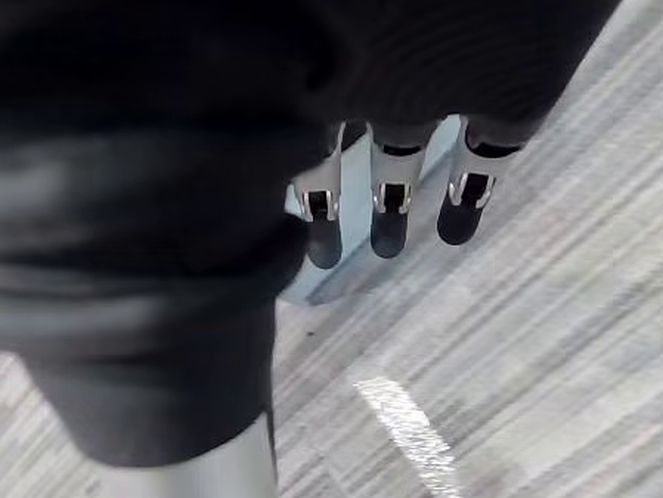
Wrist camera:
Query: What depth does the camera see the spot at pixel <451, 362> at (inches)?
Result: 22.7 inches
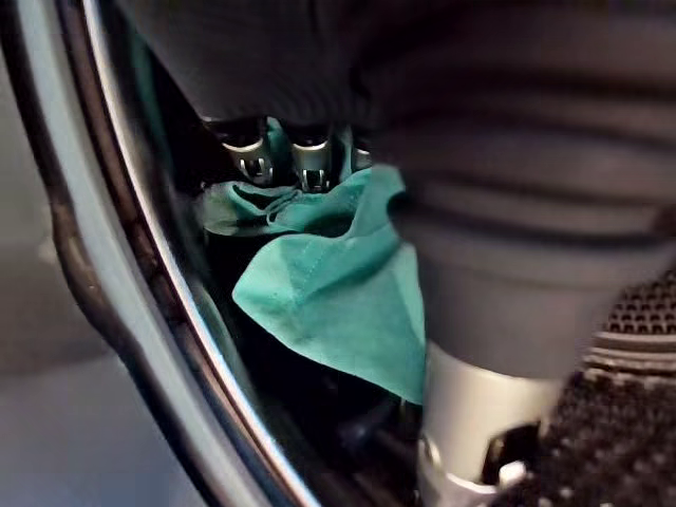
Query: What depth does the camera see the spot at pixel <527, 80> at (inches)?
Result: 2.0 inches
